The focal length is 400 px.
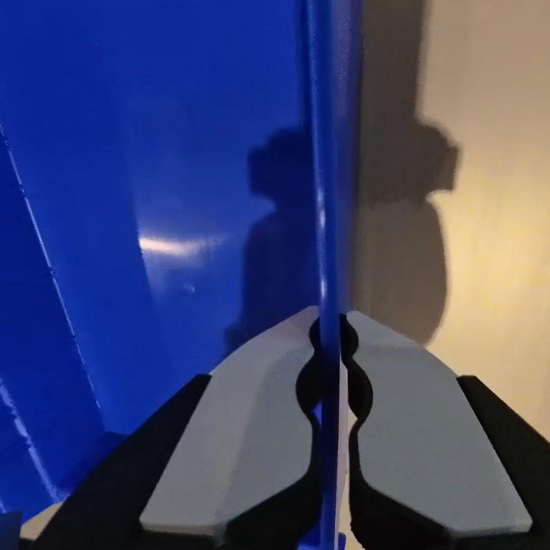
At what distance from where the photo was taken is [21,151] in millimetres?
242

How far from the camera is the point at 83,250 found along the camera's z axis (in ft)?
0.820

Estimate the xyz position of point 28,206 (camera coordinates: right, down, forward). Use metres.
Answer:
(-0.129, -0.032, 0.251)

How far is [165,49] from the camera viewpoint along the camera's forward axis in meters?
0.201

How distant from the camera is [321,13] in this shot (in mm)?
89

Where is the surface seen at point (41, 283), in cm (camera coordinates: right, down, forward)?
(-13.1, 1.0, 25.7)

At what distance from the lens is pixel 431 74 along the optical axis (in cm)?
18.0

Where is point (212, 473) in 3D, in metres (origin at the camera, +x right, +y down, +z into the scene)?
(-0.011, 0.036, 0.069)

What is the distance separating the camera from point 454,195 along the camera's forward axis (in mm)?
189

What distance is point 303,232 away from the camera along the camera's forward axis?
0.655 feet

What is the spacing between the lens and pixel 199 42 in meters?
0.195

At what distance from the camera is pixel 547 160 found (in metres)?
0.172
